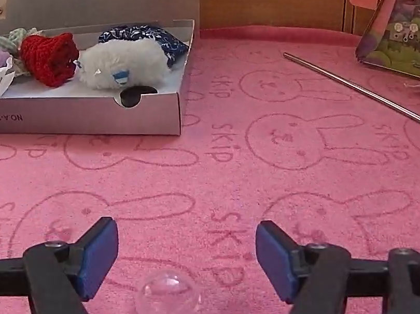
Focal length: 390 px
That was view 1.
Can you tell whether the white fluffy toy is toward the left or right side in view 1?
Left
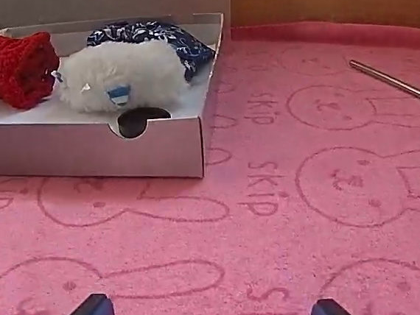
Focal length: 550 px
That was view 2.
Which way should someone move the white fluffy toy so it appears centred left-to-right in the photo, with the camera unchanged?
Right
